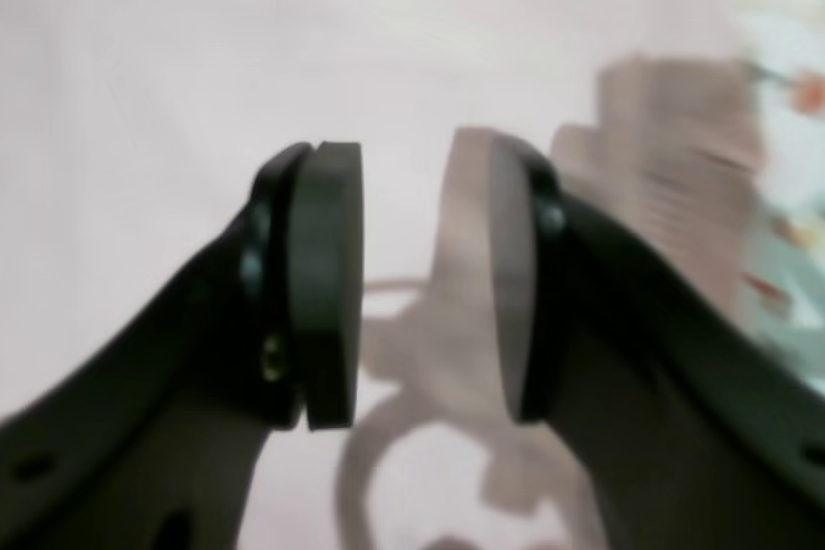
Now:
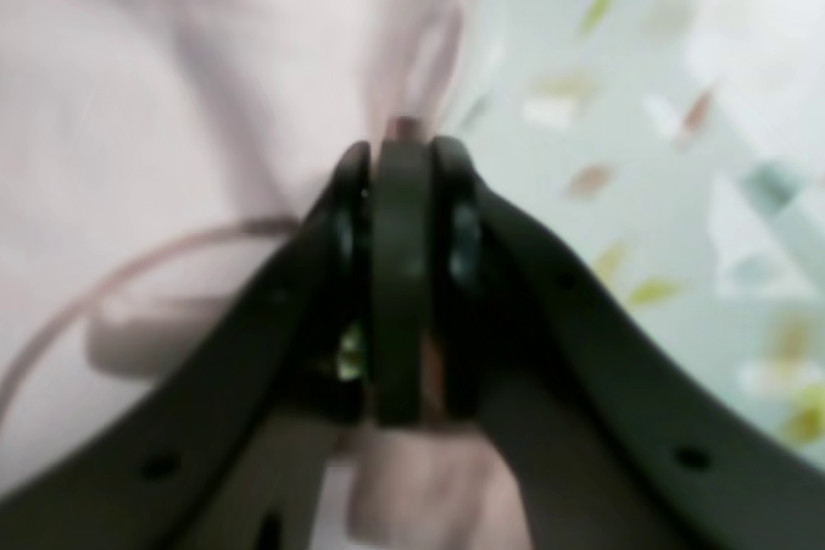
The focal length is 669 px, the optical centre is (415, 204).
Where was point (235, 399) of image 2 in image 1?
on the gripper
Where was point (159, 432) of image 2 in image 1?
on the gripper
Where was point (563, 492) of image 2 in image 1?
on the gripper
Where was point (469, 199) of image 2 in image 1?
on the gripper
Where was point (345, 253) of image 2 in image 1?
on the gripper
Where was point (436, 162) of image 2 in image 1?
on the gripper
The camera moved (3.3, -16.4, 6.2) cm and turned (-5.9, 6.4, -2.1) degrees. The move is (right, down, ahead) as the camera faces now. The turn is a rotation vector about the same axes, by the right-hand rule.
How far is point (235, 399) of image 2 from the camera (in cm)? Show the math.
Match in image 1: it moves with the camera, so can't triangulate
Estimated depth ≈ 6.5 cm
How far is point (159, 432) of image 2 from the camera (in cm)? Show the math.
Match in image 1: it moves with the camera, so can't triangulate
Estimated depth ≈ 6.2 cm
